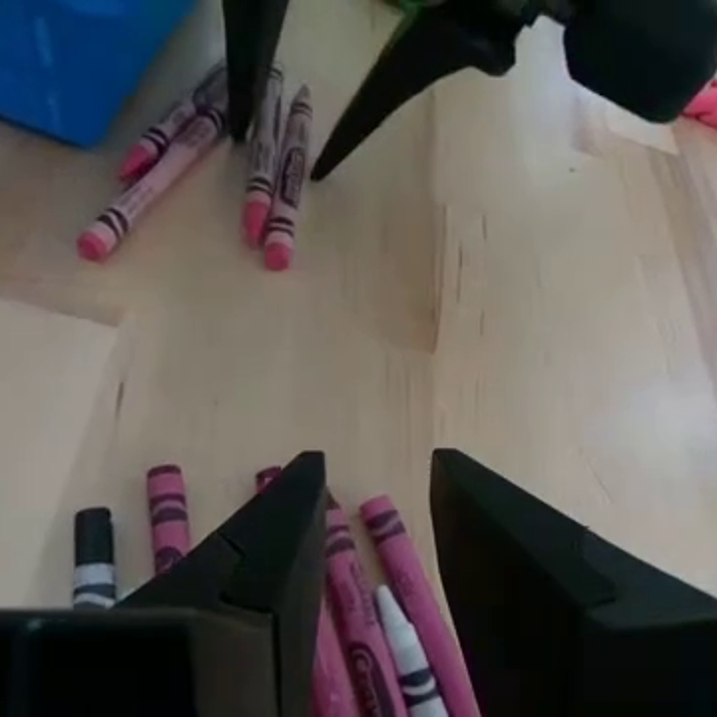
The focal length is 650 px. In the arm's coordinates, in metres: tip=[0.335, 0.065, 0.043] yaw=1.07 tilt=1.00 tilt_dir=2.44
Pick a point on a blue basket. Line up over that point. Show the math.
Blue basket: pixel (42, 60)
Going straight down, the gripper lands at: (299, 570)
Error right in the picture ≈ -0.085 m
Error up in the picture ≈ 0.120 m
Picture right, in the arm's axes = (cos(yaw), sin(yaw)) = (cos(1.07), sin(1.07)) = (0.480, 0.877)
Picture up, in the arm's axes = (-sin(yaw), cos(yaw)) = (-0.877, 0.480)
Move = error right × picture right + error up × picture up = -0.085 × (0.480, 0.877) + 0.120 × (-0.877, 0.480) = (-0.146, -0.017) m
New position = tip + move = (0.335, 0.065) + (-0.146, -0.017) = (0.189, 0.048) m
Distance to move = √((-0.146)² + (-0.017)²) = 0.147 m
Lined up to begin with (within 0.02 m)? 0.147 ≥ 0.02, so no
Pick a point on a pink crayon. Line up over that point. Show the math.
Pink crayon: pixel (100, 238)
Going straight down, the gripper lands at: (299, 570)
Error right in the picture ≈ -0.061 m
Error up in the picture ≈ 0.083 m
Picture right, in the arm's axes = (cos(yaw), sin(yaw)) = (cos(1.07), sin(1.07)) = (0.480, 0.877)
Picture up, in the arm's axes = (-sin(yaw), cos(yaw)) = (-0.877, 0.480)
Move = error right × picture right + error up × picture up = -0.061 × (0.480, 0.877) + 0.083 × (-0.877, 0.480) = (-0.102, -0.014) m
New position = tip + move = (0.335, 0.065) + (-0.102, -0.014) = (0.233, 0.051) m
Distance to move = √((-0.102)² + (-0.014)²) = 0.103 m
Lined up to begin with (within 0.02 m)? 0.103 ≥ 0.02, so no
